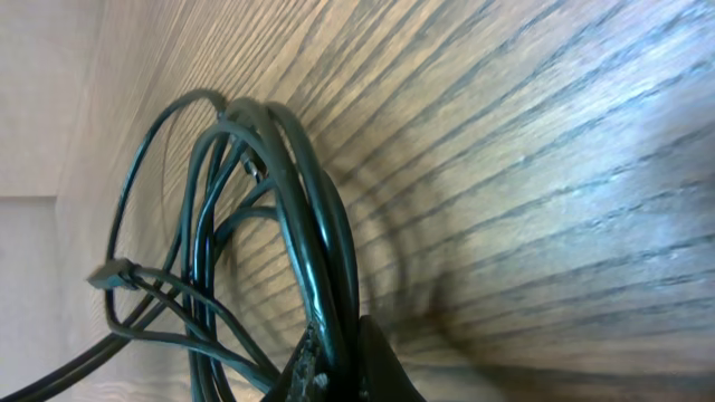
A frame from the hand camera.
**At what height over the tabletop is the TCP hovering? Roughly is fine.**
21 mm

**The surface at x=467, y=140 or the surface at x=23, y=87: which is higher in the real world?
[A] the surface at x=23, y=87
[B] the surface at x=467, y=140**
A

